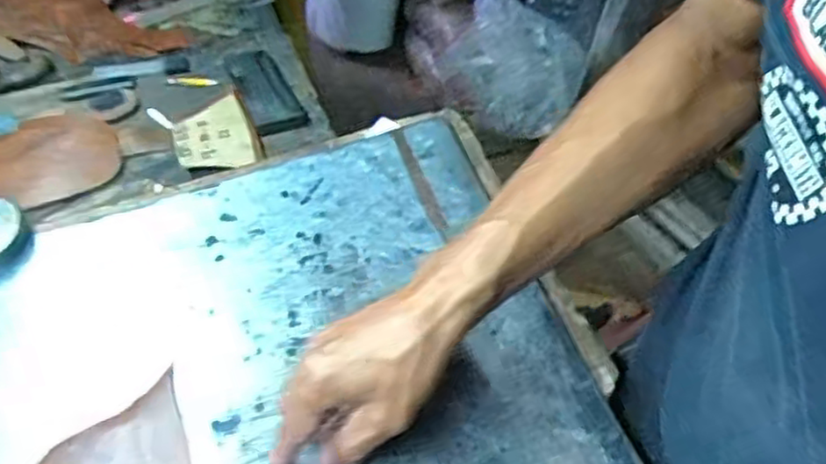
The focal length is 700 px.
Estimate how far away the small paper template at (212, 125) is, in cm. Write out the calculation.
Endpoints: (177, 159), (251, 123)
True size ~ 8.4 cm
Apparent size = sqrt((251 - 177)**2 + (159 - 123)**2) = 82 px
Distance = focal length * true size / apparent size = 700 * 8.4 / 82 = 71.7 cm
